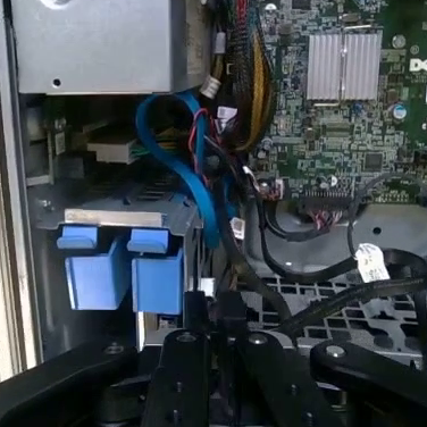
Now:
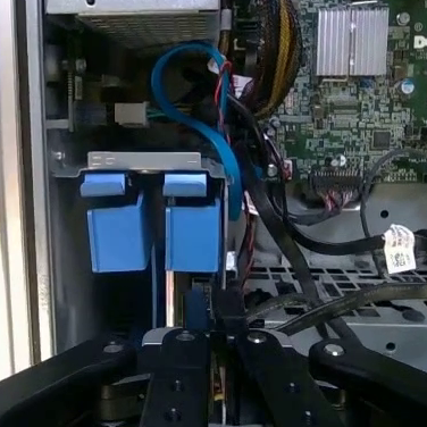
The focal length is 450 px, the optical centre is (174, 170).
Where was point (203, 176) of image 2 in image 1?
[165, 233]
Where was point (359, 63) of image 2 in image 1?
[350, 87]
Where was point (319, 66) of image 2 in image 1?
[310, 90]
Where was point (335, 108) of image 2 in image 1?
[327, 130]
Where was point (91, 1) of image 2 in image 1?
[57, 83]
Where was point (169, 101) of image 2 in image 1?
[153, 140]
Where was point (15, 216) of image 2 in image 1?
hidden
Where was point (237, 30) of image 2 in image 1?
[230, 54]
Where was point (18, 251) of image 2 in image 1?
hidden
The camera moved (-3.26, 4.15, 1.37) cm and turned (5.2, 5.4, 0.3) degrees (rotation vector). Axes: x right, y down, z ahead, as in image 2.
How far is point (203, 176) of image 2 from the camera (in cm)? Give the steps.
Match in image 1: (165, 233)
Lens distortion: small
With the camera's turn undone = (165, 233) rotated by (-5.2, -5.4, -0.3) degrees = (122, 276)
Parallax in y = 276 - 176 = 100 px
Pixels from centre = 276 - 170 = 106 px
Depth = (focal length * move down - pixels from centre * move ahead) / parallax = (450 * 4.15 - 106 * 1.37) / 100 = (1867.5 - 145.22) / 100 = 1722.28 / 100 = 17.2 cm
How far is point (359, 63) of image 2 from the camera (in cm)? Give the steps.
Match in image 1: (350, 87)
Lens distortion: small
With the camera's turn undone = (350, 87) rotated by (-5.2, -5.4, -0.3) degrees = (301, 130)
Parallax in y = 130 - 63 = 67 px
Pixels from centre = 130 - 170 = -40 px
Depth = (focal length * move down - pixels from centre * move ahead) / parallax = (450 * 4.15 - (-40) * 1.37) / 67 = (1867.5 - (-54.8)) / 67 = 1922.3 / 67 = 28.7 cm
